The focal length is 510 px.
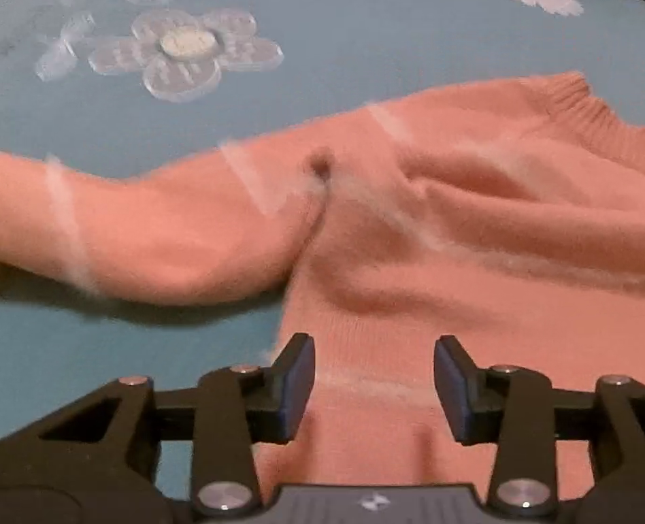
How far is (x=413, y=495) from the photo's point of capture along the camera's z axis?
62 millimetres

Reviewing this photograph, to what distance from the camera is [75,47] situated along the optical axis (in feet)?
1.37

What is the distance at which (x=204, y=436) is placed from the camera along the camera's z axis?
0.08m

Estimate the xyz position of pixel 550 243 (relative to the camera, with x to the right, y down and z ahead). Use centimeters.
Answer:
(11.7, -0.9, 24.4)

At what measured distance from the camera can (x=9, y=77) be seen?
385mm

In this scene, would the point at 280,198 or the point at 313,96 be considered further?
the point at 313,96

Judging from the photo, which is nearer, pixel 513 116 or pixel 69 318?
pixel 69 318

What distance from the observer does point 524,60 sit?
43.0 centimetres

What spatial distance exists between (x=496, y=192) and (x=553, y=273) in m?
0.05

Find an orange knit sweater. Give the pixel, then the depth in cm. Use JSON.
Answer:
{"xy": [550, 243], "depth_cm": 24.4}

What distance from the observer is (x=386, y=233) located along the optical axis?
23.4 cm

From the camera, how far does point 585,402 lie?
0.09 metres

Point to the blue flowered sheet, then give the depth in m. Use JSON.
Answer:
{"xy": [311, 26], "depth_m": 0.449}

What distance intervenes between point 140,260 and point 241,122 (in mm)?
155

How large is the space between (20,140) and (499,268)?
1.107ft

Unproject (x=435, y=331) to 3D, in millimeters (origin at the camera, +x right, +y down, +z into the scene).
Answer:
(51, 32, 225)

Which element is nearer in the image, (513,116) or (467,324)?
(467,324)

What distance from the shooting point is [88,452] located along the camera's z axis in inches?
2.73

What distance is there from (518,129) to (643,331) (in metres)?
0.17
